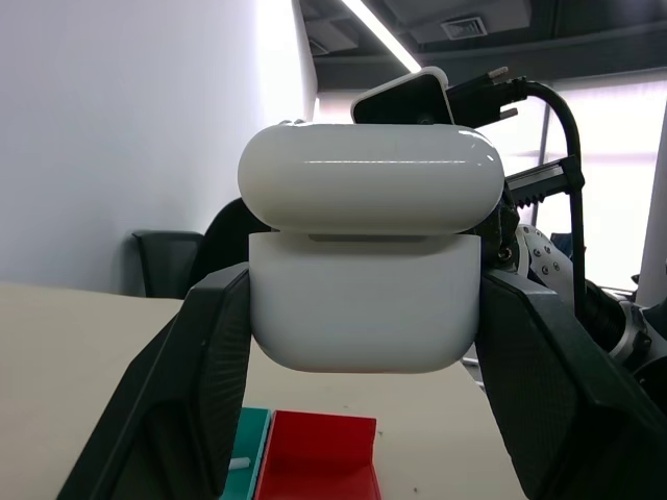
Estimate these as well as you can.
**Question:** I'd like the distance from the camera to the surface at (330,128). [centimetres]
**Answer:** 7.8 centimetres

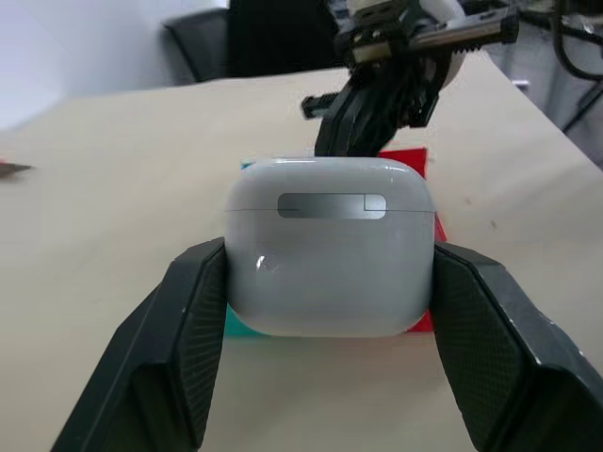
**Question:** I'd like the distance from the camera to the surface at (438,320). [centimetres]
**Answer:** 9.2 centimetres

